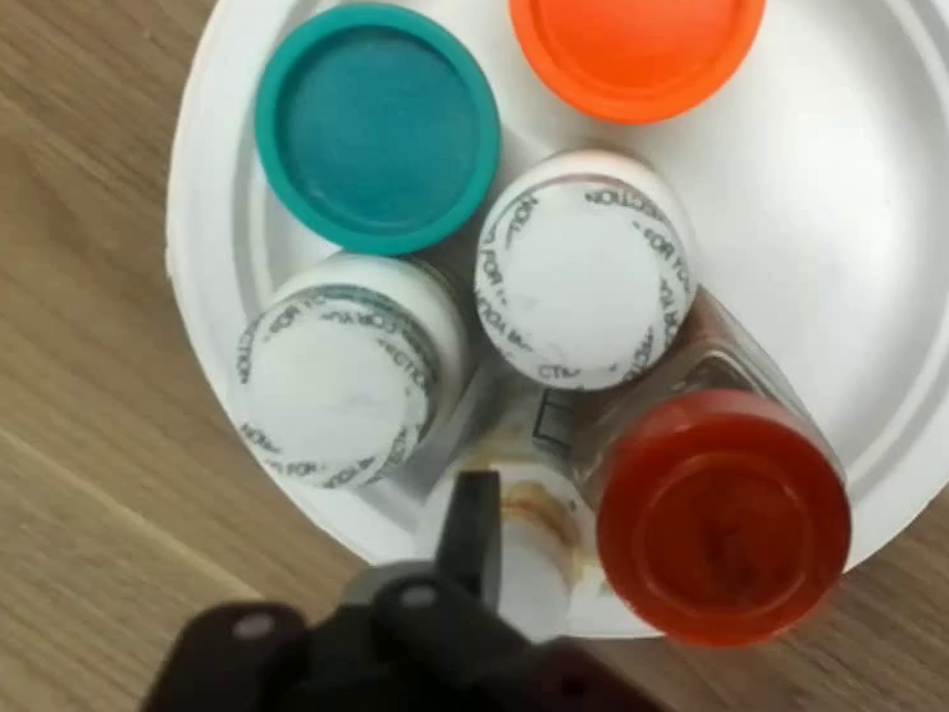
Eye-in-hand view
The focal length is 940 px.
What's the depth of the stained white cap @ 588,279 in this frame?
170 mm
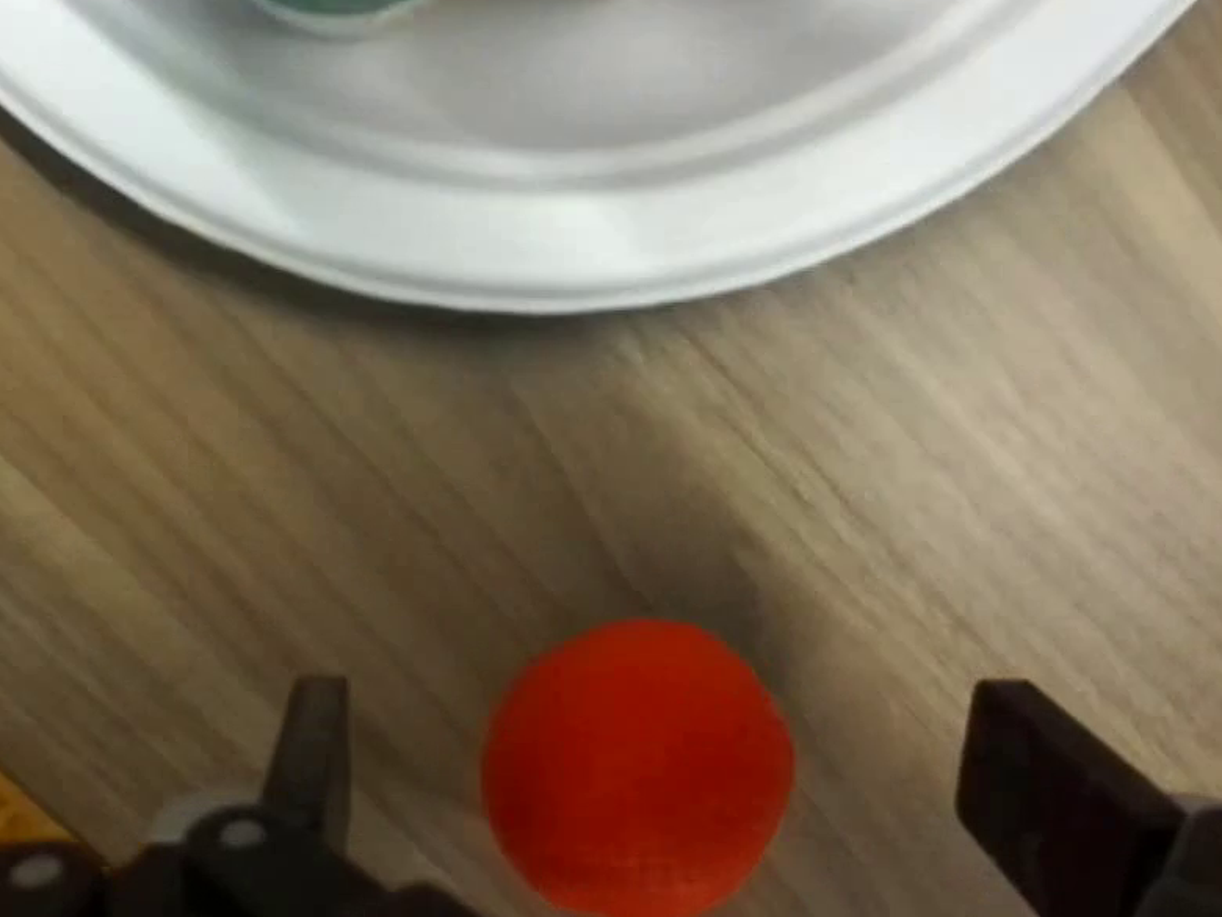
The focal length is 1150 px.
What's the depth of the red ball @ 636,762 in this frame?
152 mm
